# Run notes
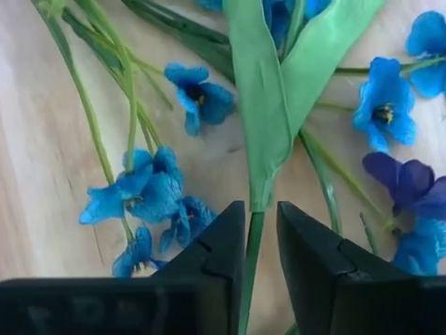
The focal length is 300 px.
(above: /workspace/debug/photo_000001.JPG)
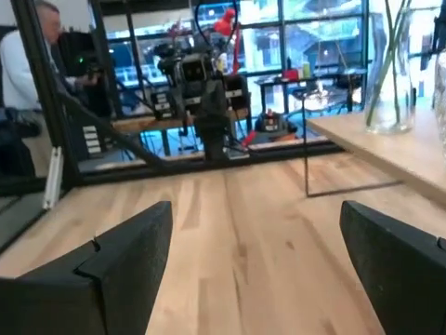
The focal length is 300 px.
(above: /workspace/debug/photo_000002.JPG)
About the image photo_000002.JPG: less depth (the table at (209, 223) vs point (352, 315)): point (352, 315)
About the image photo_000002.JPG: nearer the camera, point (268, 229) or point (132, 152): point (268, 229)
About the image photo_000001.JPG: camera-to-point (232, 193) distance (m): 0.123
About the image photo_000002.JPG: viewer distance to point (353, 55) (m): 4.246
